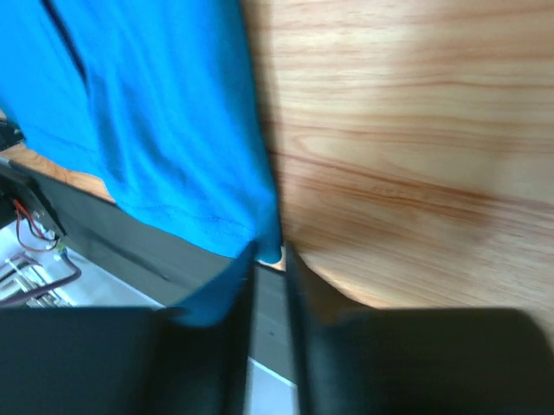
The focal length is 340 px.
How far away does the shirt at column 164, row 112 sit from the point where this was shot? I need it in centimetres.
12.5 centimetres
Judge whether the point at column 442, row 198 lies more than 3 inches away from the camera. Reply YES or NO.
YES
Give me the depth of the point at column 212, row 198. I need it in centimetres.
14.0 centimetres
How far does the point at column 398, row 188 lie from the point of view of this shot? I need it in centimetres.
9.9 centimetres
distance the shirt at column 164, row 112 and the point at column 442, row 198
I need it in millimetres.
99 millimetres
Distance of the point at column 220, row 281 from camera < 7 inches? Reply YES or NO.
YES
